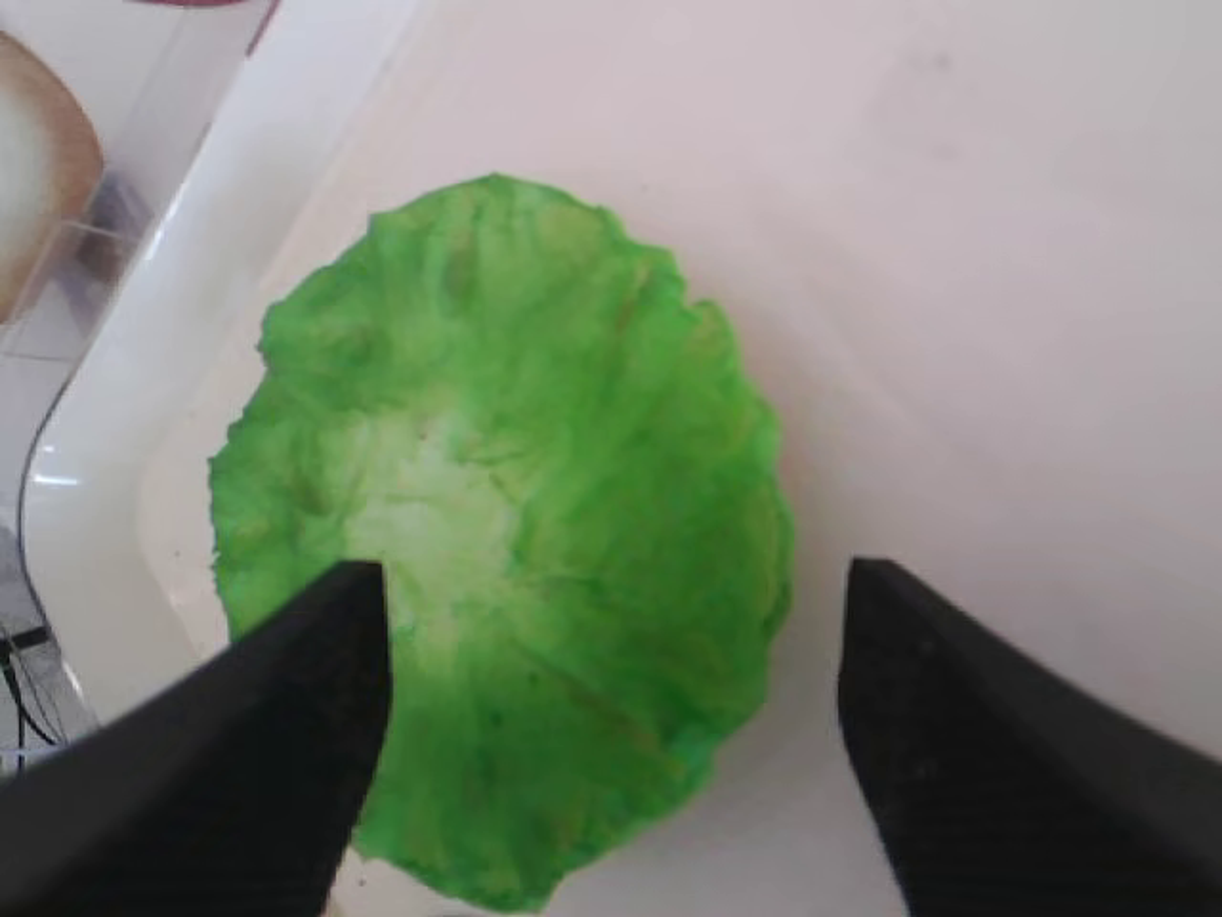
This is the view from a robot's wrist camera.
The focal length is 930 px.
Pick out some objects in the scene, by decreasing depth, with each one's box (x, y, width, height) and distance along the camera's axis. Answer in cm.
1. brown toy bun: [0, 32, 103, 291], 24.2 cm
2. green toy lettuce: [210, 176, 582, 735], 15.4 cm
3. white plastic tray: [27, 0, 1195, 917], 14.4 cm

